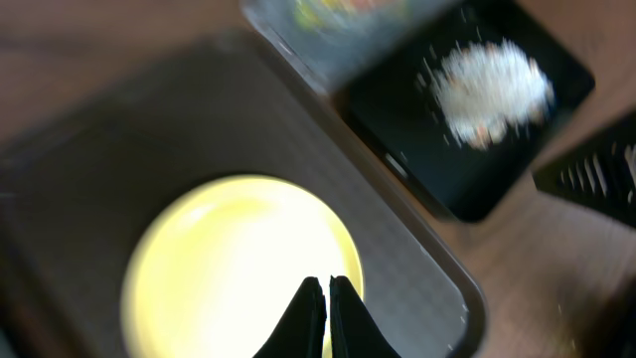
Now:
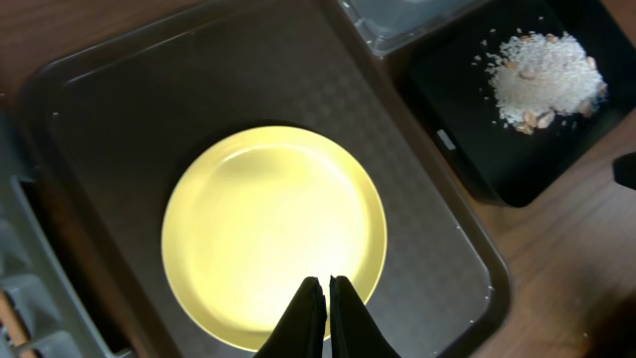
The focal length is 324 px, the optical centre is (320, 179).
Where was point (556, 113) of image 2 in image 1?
[508, 125]
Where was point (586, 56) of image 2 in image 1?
[528, 59]
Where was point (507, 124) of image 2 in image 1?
[461, 143]
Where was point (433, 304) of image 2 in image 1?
[408, 334]
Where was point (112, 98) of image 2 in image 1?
[64, 172]
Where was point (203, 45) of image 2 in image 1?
[150, 108]
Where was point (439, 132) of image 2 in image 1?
[389, 160]
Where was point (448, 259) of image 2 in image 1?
[417, 284]
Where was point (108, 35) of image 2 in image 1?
[58, 111]
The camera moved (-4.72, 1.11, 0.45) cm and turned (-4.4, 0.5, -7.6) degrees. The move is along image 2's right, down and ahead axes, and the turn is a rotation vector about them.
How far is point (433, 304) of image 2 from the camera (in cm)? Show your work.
In image 1: (408, 334)
Lens distortion: small
Without the rotation = (408, 334) rotated by (4.4, -0.5, 7.6) degrees = (383, 314)
Disparity in x = 383 − 433 = -50 px
Pixels from centre = 383 − 320 = 63 px
Depth = (focal length × move right − pixels from centre × move ahead) / disparity = (324 × (-4.72) − 63 × 0.45) / (-50) = (-1529.28 − 28.35) / (-50) = -1557.63 / (-50) = 31.2 cm
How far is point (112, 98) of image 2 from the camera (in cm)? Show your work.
In image 1: (64, 172)
Lens distortion: small
Without the rotation = (64, 172) rotated by (4.4, -0.5, 7.6) degrees = (62, 112)
Disparity in x = 62 − 112 = -50 px
Pixels from centre = 62 − 320 = -258 px
Depth = (focal length × move right − pixels from centre × move ahead) / disparity = (324 × (-4.72) − (-258) × 0.45) / (-50) = (-1529.28 − (-116.1)) / (-50) = -1413.18 / (-50) = 28.3 cm
